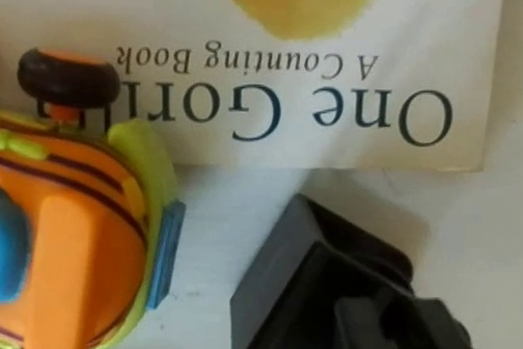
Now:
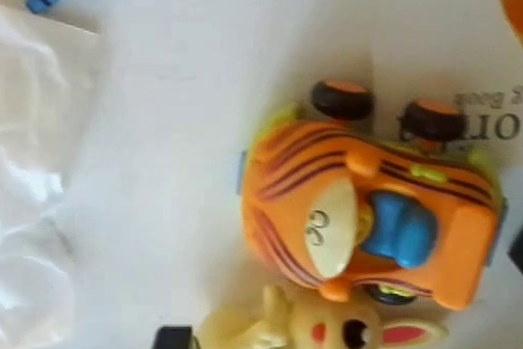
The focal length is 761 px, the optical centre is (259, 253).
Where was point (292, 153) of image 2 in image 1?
out of view
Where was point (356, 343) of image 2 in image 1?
out of view
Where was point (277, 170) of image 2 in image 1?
out of view
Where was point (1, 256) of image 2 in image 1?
out of view
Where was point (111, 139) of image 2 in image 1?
out of view
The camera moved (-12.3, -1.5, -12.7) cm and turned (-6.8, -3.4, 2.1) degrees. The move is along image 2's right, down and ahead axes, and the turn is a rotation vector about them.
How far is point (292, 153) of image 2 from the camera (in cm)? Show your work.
Match in image 1: out of view, so can't triangulate
Depth: about 32.4 cm
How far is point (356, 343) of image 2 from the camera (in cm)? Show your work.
Match in image 1: out of view, so can't triangulate
Depth: about 37.1 cm
